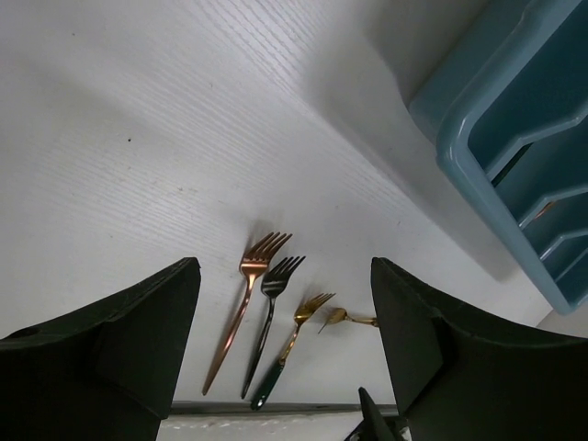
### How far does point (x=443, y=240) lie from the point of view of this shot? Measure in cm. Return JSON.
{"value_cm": 43.0}

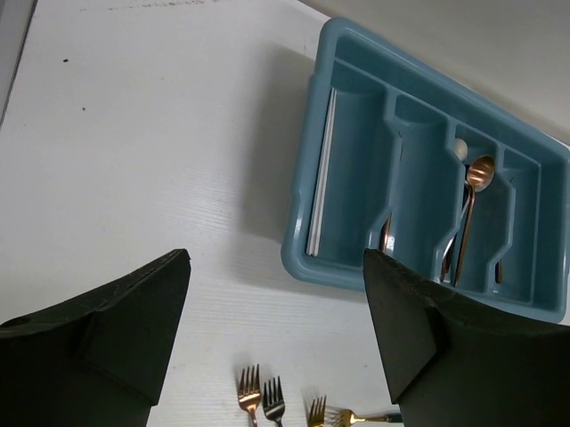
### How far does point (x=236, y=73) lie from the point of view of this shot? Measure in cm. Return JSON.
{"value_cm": 42.8}

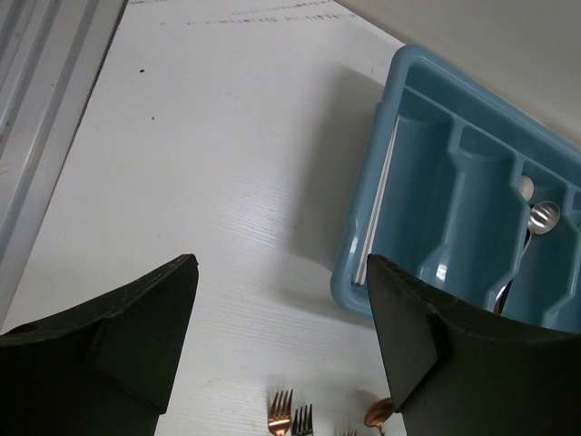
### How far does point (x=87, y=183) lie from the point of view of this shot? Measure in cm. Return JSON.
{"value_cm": 34.5}

